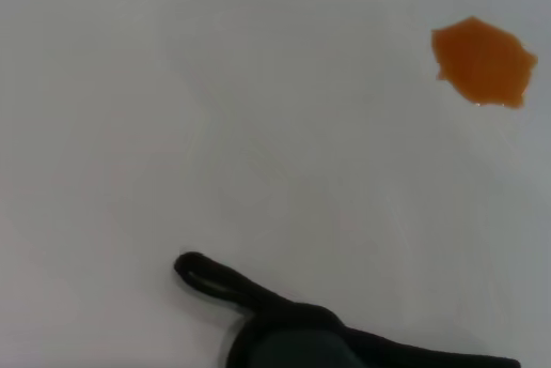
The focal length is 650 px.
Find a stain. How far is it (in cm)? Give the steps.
Pixel: (484, 60)
Opposite edges: (432, 40), (527, 84)
Span in pixels = √((527 − 432)² + (84 − 40)²) = 105 px
Physical span ≈ 4.7 cm
Depth = focal length × physical span / span in pixels = 650 × 4.7 / 105 = 29.1 cm
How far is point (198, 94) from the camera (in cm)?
27.8
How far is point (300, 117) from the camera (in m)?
0.279
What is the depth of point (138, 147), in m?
0.265
